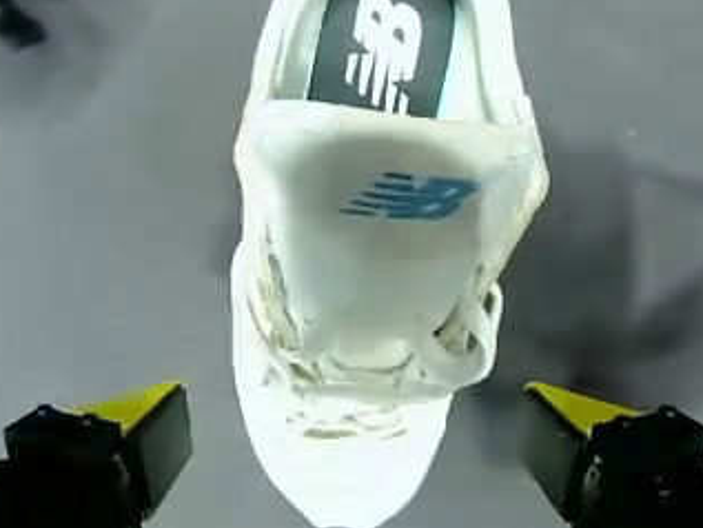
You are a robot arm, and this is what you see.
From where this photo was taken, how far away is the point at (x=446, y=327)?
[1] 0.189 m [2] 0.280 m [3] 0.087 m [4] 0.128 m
[4] 0.128 m

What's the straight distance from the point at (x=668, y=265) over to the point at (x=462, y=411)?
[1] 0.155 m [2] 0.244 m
[1] 0.155 m

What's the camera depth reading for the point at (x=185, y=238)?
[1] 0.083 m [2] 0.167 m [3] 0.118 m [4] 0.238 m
[4] 0.238 m

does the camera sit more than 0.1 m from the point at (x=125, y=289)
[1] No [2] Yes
[2] Yes

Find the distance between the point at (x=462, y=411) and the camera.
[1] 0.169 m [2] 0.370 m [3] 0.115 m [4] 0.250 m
[4] 0.250 m

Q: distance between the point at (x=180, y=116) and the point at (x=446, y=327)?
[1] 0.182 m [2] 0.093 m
[1] 0.182 m

